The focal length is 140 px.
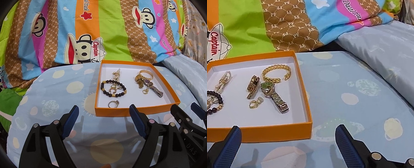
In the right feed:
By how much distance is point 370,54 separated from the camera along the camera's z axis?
0.305 m

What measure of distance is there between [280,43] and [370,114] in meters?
0.328

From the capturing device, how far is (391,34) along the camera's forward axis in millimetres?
440

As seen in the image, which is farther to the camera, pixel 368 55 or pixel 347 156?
pixel 368 55

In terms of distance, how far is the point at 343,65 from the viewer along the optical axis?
32.4 centimetres

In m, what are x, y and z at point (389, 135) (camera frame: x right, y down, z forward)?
(0.113, 0.068, 0.168)

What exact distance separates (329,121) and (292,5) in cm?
39.1

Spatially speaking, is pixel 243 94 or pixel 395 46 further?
pixel 395 46

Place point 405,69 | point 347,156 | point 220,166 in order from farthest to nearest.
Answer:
point 405,69 → point 347,156 → point 220,166

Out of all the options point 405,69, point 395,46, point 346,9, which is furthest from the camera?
point 346,9

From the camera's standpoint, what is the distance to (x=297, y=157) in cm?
14.3

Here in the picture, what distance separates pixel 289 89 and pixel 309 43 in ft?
0.669

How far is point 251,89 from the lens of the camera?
231 millimetres

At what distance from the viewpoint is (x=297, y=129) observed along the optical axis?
14.9 centimetres

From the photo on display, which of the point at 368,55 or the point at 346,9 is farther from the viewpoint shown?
the point at 346,9

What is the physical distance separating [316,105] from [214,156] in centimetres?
16.6

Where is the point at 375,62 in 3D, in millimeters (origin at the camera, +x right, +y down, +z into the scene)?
(145, -47, 287)

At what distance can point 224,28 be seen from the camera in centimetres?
36.4

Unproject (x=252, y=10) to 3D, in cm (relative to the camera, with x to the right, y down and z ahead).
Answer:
(-17.3, -23.5, 37.8)

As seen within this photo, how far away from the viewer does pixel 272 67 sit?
0.295m

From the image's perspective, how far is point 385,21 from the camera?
57.8 cm

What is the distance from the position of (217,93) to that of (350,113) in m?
0.228

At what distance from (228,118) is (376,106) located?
0.236 meters
